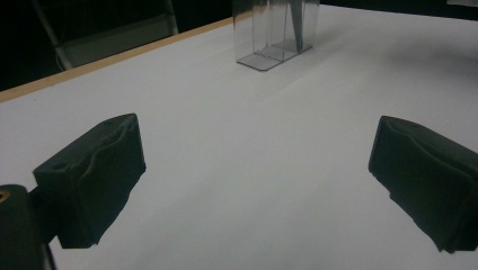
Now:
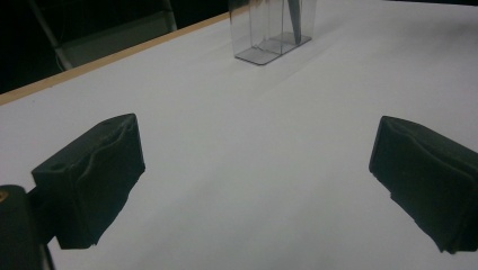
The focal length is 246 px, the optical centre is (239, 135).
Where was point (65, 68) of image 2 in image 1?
[65, 67]
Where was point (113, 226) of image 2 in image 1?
[112, 226]
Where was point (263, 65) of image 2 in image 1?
[265, 71]
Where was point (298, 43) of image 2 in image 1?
[299, 50]
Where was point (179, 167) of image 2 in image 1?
[180, 168]
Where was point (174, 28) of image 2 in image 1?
[175, 32]
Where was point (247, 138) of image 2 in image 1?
[248, 143]
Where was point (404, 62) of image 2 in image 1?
[403, 72]
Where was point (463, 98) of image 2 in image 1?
[461, 109]
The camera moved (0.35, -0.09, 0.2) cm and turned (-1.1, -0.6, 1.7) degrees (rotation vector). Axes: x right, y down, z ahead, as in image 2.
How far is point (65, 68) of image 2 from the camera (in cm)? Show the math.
Match in image 1: (65, 67)
Lens distortion: small
Without the rotation = (65, 67) rotated by (1.1, 0.6, -1.7) degrees = (66, 68)
Shift in x = 66 - 65 = 1 px, too small to triangulate
Depth: about 143.3 cm
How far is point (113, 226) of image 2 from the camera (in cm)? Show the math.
Match in image 1: (112, 226)
Lens distortion: small
Without the rotation = (112, 226) rotated by (1.1, 0.6, -1.7) degrees = (119, 224)
Shift in x = 119 - 113 = 6 px, too small to triangulate
Depth: about 17.0 cm
